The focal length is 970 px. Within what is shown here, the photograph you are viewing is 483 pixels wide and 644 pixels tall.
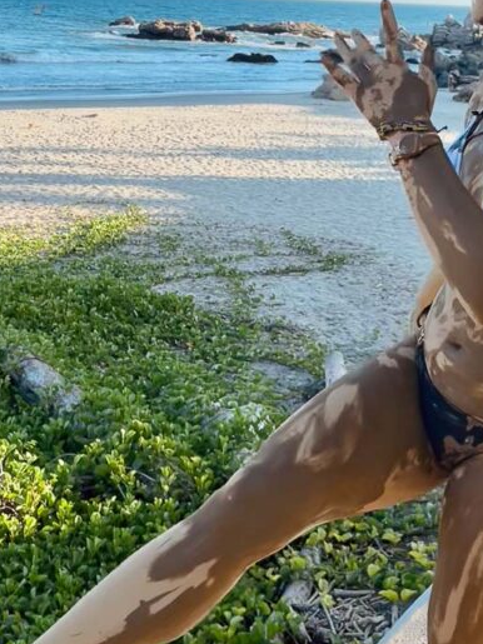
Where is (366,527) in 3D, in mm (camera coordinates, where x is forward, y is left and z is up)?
(4178, -528, -856)

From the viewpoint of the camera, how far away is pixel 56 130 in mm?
17841

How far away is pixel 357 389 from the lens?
1.70 meters

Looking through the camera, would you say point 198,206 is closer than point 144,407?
No

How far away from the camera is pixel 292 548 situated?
4002 millimetres

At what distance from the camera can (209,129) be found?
18724 millimetres

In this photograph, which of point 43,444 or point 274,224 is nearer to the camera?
point 43,444

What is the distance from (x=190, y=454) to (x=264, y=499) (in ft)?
9.67

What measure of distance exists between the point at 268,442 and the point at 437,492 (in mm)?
2910

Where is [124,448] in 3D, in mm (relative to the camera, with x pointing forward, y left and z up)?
(4597, 530, -570)

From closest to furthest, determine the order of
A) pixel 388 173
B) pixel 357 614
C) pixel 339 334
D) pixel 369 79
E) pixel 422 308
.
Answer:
pixel 369 79 → pixel 422 308 → pixel 357 614 → pixel 339 334 → pixel 388 173

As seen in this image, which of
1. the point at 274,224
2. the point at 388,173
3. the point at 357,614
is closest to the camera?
the point at 357,614

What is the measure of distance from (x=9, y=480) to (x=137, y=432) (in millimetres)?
676

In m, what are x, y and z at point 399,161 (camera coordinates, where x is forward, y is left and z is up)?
(1.46, -0.24, 0.24)

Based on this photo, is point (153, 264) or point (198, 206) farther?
point (198, 206)

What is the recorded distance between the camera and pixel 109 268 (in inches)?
322

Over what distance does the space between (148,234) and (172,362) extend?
3961 mm

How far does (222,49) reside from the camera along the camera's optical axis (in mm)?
52495

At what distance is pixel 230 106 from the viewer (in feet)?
76.8

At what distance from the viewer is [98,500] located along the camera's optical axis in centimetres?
426

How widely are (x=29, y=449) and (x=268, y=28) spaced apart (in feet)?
229

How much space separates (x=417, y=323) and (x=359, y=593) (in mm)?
2063

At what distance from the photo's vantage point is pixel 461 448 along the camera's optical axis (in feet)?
5.41
